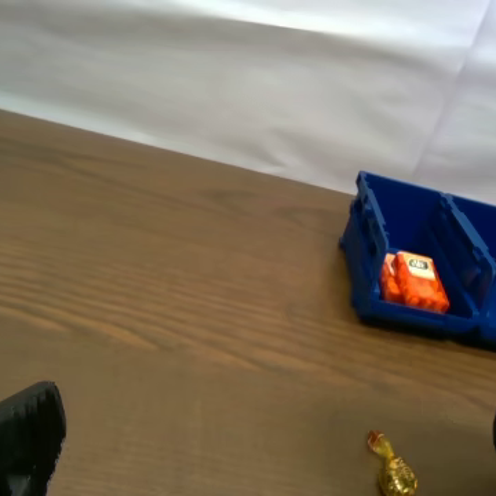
### How deep is the orange candy @ 416,280 relative to the fingertips, in the gripper's pointing direction? Answer in a sentence.
In the pointing direction, the distance still to close between the jaws and the orange candy @ 416,280 is 27.0 cm.

### Give the sideways, vertical and forward/back distances from the fingertips to the gold foil-wrapped candy @ 393,470. Answer in a sentence.
For the jaws to reach the gold foil-wrapped candy @ 393,470, they need to travel 6.6 cm right, 16.3 cm down and 11.2 cm forward.

### how far to the tray @ 487,295 from the fingertips
Answer in a sentence.
The distance from the fingertips to the tray @ 487,295 is 32.9 cm.

### The orange candy @ 416,280, left or right of the fingertips, and how much? Answer in a sentence.
Compared with the fingertips, the orange candy @ 416,280 sits off to the side by 10.9 cm right.

